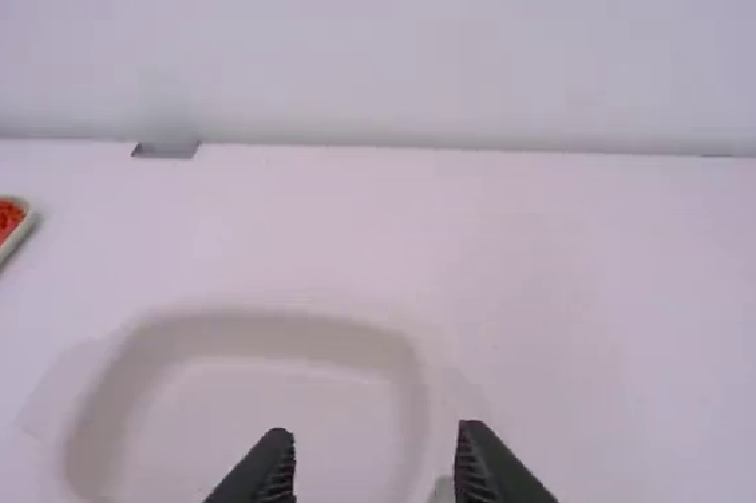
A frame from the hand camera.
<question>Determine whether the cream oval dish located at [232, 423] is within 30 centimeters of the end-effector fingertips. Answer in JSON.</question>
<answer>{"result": true}</answer>
